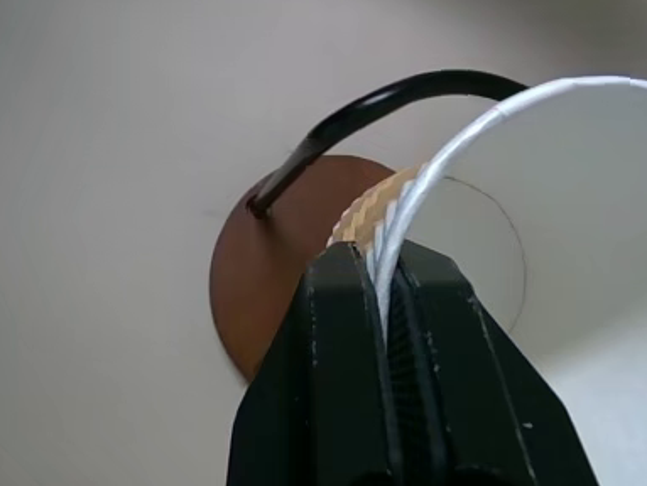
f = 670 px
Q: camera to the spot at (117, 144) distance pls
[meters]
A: The depth is 0.267 m.
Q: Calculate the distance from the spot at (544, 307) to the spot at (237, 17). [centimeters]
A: Close to 19.4 cm.
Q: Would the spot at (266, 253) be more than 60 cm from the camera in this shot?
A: No
